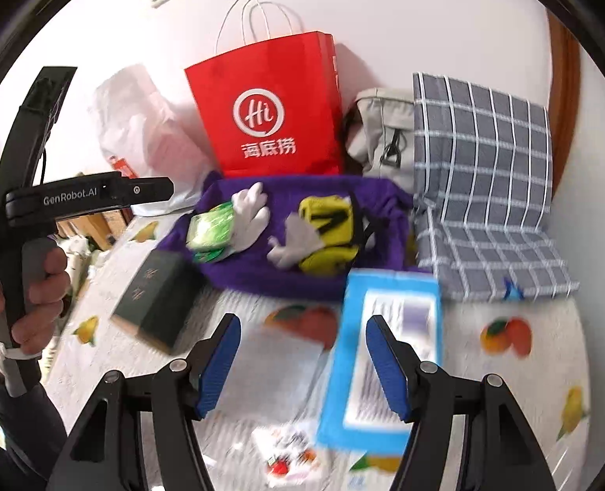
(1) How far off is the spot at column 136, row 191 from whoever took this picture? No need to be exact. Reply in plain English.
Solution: I'd say 133 mm.
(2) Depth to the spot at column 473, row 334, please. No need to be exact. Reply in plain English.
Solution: Estimated at 202 mm.
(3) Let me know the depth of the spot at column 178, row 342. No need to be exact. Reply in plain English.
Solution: That's 259 mm.
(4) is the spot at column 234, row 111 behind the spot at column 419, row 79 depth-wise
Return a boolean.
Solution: True
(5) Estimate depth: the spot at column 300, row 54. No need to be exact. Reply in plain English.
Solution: Depth: 259 mm.
